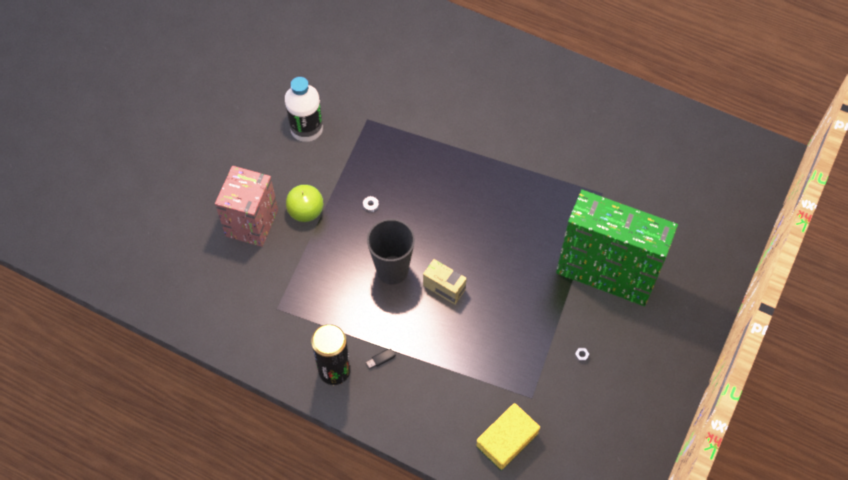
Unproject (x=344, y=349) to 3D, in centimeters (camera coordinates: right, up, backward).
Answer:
(-12.2, -16.8, -170.9)

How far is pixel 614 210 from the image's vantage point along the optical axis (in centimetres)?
174.9

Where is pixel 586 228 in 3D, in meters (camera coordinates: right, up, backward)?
(0.254, 0.018, -1.736)

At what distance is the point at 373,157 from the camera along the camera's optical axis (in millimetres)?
2012

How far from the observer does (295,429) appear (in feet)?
8.744

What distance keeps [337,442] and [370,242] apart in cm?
96.3

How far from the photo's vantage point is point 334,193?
1.977m

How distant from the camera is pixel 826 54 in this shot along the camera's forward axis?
318.7cm

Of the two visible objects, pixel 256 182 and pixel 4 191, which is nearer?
pixel 256 182

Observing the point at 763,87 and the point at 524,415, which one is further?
the point at 763,87

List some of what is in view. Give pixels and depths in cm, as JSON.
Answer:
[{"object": "bottle", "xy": [303, 110], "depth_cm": 194.3}, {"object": "box", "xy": [615, 247], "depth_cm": 174.9}]

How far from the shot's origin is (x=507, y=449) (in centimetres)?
172.3

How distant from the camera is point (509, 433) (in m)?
1.735

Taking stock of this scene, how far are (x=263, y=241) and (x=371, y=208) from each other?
0.644ft

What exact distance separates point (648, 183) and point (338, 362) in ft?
2.172

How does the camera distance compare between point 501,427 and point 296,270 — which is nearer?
point 501,427

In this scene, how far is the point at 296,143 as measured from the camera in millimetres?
2027

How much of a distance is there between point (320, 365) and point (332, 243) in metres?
0.267
